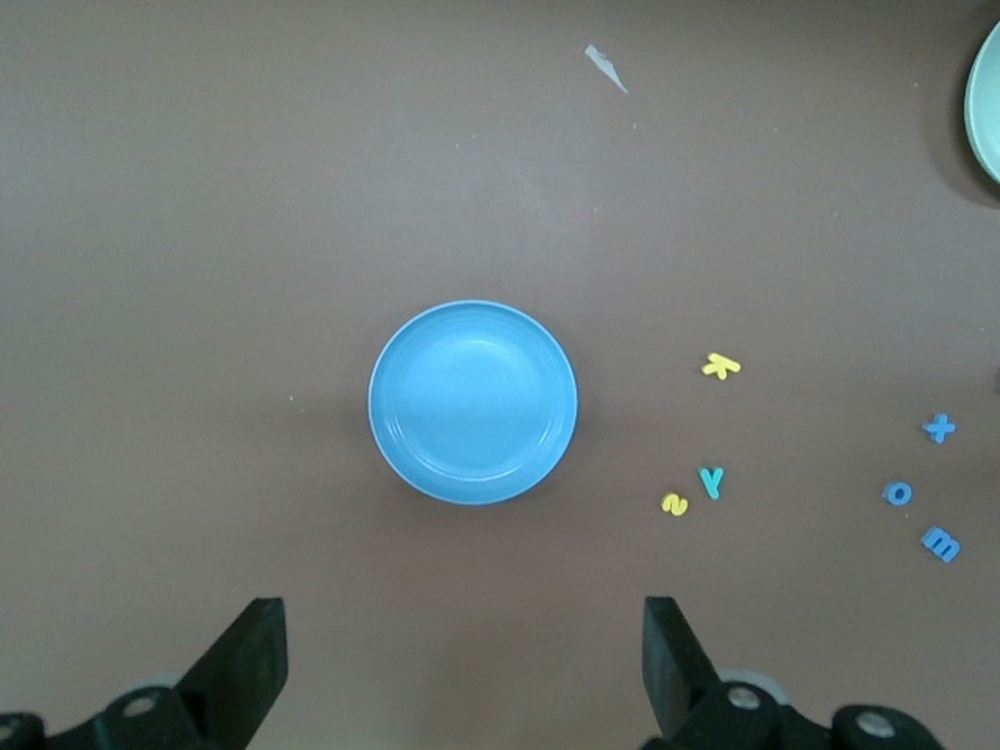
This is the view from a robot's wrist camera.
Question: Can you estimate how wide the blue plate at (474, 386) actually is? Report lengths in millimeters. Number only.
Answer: 196

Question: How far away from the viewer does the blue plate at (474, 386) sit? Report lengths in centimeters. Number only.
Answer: 59.4

